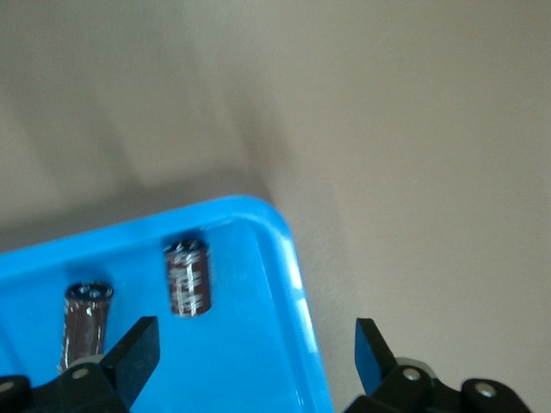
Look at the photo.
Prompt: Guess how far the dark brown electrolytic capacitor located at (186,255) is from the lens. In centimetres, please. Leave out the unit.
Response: 21.1

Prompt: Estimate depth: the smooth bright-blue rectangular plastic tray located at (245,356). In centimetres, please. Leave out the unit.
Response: 26.9

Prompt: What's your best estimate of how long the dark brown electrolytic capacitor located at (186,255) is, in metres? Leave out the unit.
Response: 0.050

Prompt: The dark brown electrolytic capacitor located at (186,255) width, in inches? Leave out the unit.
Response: 1.0

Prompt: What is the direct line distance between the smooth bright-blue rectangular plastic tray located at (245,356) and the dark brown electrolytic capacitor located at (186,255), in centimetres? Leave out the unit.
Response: 11.2

